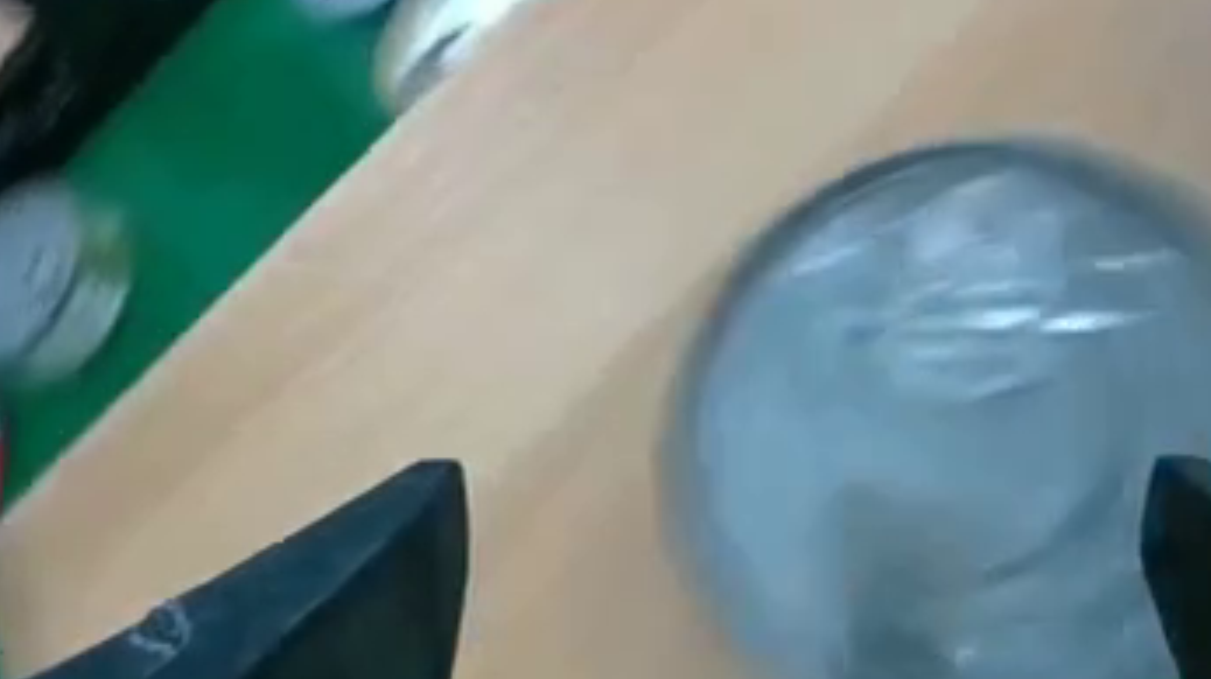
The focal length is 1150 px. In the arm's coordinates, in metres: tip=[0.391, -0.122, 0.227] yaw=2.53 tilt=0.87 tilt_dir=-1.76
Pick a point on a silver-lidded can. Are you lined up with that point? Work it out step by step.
Silver-lidded can: at (988, 435)
Spot straight below the gripper: (962, 600)
Error right in the image: about 0.006 m
Error up in the image: about 0.021 m
Image right, in the arm's axes = (cos(yaw), sin(yaw)) = (cos(2.53), sin(2.53)) = (-0.819, 0.574)
Image up, in the arm's axes = (-sin(yaw), cos(yaw)) = (-0.574, -0.819)
Move = error right * image right + error up * image up = 0.006 * (-0.819, 0.574) + 0.021 * (-0.574, -0.819) = (-0.017, -0.014) m
New position = tip + move = (0.391, -0.122) + (-0.017, -0.014) = (0.374, -0.136) m
Distance to move = sqrt((-0.017)^2 + (-0.014)^2) = 0.022 m
Lined up (within 0.02 m)? 0.022 >= 0.02, so no
